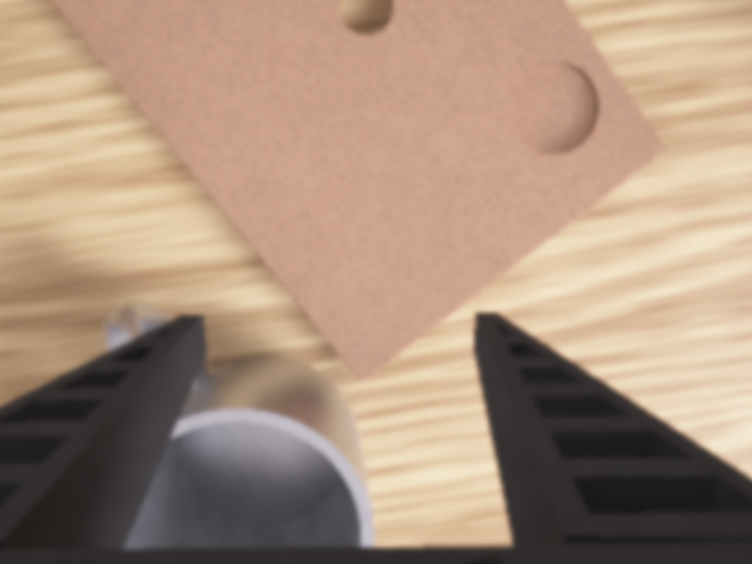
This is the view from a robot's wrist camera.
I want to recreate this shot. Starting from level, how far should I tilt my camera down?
80 degrees
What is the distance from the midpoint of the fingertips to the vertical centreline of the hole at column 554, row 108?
85 millimeters
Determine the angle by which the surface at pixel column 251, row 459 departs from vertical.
90 degrees
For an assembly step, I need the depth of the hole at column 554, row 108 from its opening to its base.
4 millimeters
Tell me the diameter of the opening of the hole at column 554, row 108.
29 millimeters
